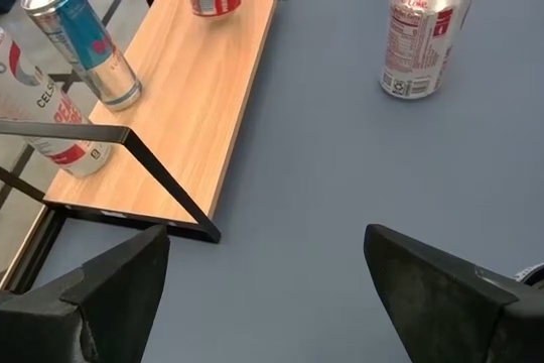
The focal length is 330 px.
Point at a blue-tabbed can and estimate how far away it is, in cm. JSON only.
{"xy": [64, 18], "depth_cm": 29.6}
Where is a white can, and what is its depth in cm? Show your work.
Pixel: (427, 20)
Endpoints: (388, 42), (450, 51)
Size in pixels = √((450 - 388)² + (51 - 42)²) = 63 px
Real size ≈ 5.7 cm
Depth = focal length · real size / size in pixels = 330 · 5.7 / 63 = 29.9 cm
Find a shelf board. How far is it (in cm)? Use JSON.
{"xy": [191, 53], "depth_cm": 42.9}
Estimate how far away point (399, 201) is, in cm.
31.4
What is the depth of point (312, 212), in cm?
33.0
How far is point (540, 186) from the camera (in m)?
0.290
